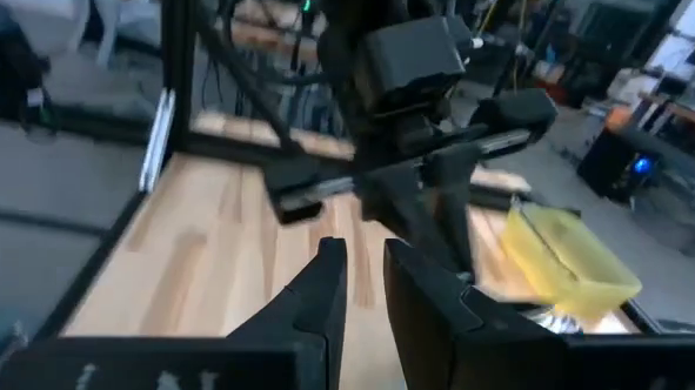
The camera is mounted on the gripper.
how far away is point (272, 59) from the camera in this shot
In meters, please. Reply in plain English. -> Seen from the camera, point (272, 59) lies at a depth of 1.509 m.
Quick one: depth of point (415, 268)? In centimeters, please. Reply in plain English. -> Along the camera's viewing axis, point (415, 268) is 8.5 cm out.
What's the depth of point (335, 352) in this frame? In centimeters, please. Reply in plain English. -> The distance between the lens and point (335, 352) is 7.3 cm.
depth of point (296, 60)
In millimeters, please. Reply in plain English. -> Looking through the camera, point (296, 60) is about 1493 mm away.
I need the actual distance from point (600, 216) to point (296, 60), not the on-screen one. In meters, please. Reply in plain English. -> The distance of point (600, 216) from point (296, 60) is about 2.701 m.
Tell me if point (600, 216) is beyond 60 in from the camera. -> Yes.
